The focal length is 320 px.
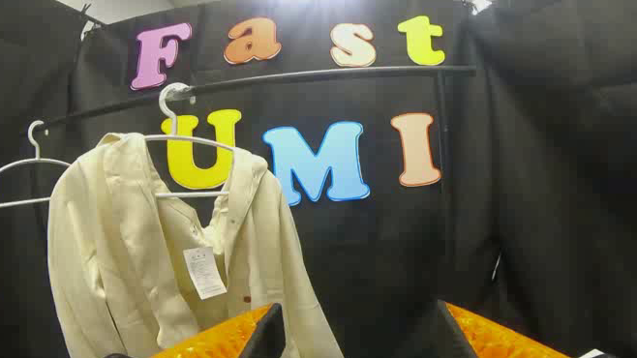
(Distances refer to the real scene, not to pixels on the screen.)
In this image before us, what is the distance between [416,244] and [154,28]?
146.6 cm

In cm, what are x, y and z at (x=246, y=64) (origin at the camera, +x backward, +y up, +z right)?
(-107.2, 48.2, -28.2)

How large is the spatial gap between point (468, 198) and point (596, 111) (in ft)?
1.992

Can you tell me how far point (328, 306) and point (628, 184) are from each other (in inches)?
42.07

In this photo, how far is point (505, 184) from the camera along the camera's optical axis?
3.139 ft

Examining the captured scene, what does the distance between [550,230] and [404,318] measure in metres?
0.671

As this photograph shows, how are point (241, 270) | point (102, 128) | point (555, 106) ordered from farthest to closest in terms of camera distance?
point (102, 128) → point (555, 106) → point (241, 270)

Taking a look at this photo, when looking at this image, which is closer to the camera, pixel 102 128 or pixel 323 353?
pixel 323 353

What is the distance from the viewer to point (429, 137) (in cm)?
107.3

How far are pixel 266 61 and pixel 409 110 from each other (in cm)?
57.2

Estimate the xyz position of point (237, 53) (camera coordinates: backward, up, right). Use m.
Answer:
(-1.073, 0.536, -0.323)

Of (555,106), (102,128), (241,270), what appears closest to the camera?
(241,270)

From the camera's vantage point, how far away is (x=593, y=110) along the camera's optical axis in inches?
23.06

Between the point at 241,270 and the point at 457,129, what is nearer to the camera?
the point at 241,270

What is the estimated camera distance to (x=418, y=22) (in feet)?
3.657

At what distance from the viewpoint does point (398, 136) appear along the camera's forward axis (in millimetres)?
1076

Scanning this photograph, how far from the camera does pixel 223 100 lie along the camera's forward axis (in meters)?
1.061

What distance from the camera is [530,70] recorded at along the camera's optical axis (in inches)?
31.53

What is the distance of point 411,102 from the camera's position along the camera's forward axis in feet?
3.553

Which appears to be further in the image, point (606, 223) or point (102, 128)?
point (102, 128)

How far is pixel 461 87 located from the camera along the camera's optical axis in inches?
42.37

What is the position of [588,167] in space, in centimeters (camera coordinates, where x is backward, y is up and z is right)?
(-62.6, 3.6, 74.7)

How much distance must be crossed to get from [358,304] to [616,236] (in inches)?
35.59
